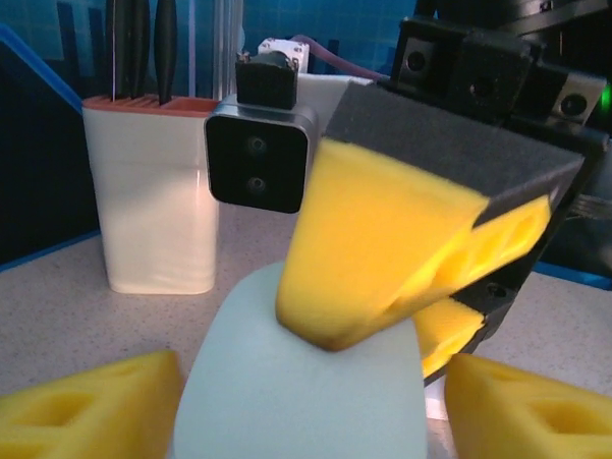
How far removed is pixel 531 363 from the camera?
0.395m

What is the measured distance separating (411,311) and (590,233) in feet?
2.237

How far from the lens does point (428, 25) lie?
0.381ft

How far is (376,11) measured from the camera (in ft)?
2.112

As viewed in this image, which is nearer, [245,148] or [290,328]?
[290,328]

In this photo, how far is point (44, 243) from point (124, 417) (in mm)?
569

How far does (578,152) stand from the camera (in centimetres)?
9.9

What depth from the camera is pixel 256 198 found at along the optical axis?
0.545 ft

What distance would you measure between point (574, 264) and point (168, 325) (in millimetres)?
622

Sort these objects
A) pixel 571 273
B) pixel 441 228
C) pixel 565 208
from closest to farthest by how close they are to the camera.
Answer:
pixel 441 228, pixel 565 208, pixel 571 273

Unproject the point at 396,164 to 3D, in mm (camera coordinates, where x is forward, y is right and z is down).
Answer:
(73, 17, -12)

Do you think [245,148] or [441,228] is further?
[245,148]

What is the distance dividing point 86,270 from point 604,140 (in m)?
0.511

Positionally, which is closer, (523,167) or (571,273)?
(523,167)

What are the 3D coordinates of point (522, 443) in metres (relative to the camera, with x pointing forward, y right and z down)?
(0.062, 0.034, 0.034)

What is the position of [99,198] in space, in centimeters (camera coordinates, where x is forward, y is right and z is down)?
(39.7, -20.9, -3.1)

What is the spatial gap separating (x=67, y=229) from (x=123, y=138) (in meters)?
0.274

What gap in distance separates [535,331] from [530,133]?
425 mm

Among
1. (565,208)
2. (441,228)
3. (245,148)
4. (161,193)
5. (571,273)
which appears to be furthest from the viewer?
(571,273)

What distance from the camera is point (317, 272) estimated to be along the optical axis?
0.075m

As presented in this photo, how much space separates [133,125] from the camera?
0.362m

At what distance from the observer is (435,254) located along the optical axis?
67 mm

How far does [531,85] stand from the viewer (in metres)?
0.110
